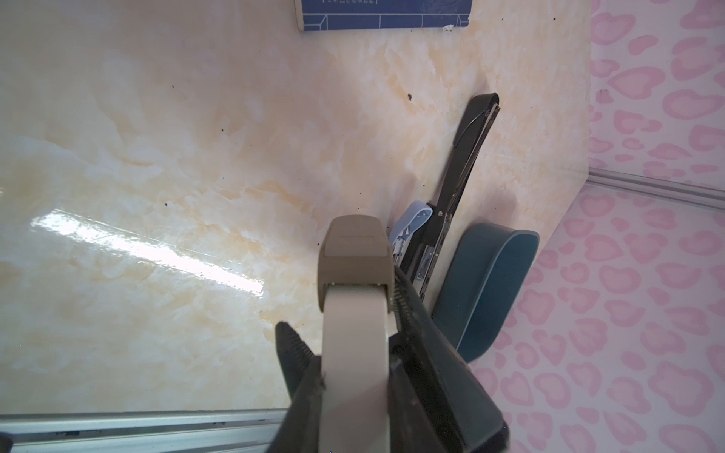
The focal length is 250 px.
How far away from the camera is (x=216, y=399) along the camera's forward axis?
0.256 metres

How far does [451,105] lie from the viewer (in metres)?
0.297

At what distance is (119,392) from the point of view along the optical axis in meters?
0.201

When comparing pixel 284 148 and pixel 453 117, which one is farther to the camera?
pixel 453 117

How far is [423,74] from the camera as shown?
260 mm

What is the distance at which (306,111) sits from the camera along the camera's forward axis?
20.6cm

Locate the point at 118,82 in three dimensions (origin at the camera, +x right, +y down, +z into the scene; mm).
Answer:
(-132, -76, 142)

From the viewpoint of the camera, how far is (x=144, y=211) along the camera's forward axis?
0.556ft

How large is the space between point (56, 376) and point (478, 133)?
1.398ft

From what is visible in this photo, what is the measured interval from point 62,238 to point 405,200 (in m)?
0.289

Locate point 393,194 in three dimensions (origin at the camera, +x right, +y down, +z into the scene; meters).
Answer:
(0.047, -0.035, 0.296)

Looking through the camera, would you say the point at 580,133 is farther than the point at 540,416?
No

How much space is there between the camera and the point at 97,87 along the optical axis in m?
0.139

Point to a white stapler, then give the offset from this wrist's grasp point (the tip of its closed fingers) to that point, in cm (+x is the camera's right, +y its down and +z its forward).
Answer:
(353,353), offset (0.1, -1.2, -1.1)

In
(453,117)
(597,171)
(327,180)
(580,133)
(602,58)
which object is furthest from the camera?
(597,171)

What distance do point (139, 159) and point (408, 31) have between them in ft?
0.778

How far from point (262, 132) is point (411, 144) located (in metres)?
0.163

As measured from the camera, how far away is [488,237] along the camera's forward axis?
38.1 centimetres
